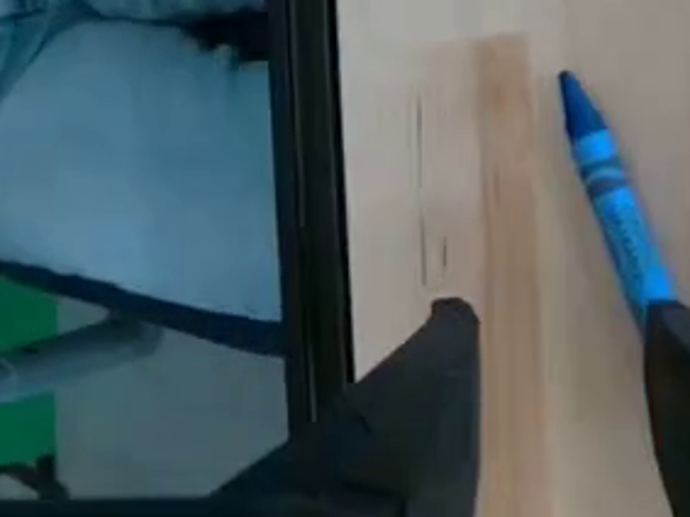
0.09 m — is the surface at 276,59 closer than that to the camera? no
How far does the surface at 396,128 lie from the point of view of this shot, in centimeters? 18.2 cm
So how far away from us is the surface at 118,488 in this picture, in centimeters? 163.8 cm
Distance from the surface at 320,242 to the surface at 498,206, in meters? 0.050 m
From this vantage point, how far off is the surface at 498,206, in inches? 6.6 in
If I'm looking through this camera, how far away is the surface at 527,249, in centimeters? 16.4 cm
